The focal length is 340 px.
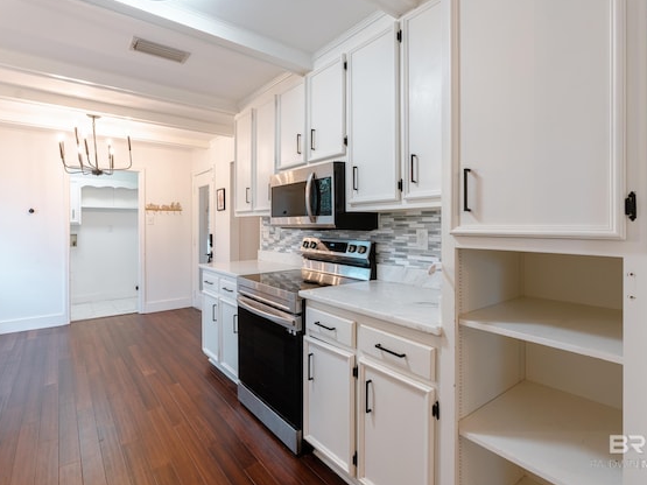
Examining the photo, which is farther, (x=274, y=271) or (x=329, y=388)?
(x=274, y=271)

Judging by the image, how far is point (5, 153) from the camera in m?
4.07

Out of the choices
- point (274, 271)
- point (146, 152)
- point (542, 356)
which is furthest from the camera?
point (146, 152)

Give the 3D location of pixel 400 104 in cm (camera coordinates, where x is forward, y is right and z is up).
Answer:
(178, 40, 72)

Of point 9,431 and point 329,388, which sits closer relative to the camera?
point 329,388

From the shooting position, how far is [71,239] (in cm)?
588

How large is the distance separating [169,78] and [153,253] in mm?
3137

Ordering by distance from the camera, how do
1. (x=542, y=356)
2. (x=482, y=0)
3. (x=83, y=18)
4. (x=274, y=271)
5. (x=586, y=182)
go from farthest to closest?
(x=274, y=271), (x=83, y=18), (x=542, y=356), (x=482, y=0), (x=586, y=182)

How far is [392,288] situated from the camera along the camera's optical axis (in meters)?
1.96

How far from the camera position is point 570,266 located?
1.40 meters

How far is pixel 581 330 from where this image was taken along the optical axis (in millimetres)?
1090

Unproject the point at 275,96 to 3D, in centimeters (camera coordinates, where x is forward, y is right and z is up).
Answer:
(276, -39, 118)

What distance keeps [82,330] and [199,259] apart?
6.05ft

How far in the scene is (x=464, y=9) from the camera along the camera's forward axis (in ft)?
3.80

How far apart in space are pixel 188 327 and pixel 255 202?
7.46 ft

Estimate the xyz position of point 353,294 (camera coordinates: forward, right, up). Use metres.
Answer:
(1.79, 0.16, -0.27)

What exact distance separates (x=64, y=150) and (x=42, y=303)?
6.55 feet

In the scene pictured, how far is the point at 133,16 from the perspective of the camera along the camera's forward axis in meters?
1.75

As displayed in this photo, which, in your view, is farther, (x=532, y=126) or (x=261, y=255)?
(x=261, y=255)

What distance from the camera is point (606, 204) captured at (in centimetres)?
87

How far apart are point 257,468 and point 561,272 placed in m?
1.78

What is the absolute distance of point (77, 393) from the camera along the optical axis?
265 cm

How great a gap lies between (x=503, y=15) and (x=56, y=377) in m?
3.92
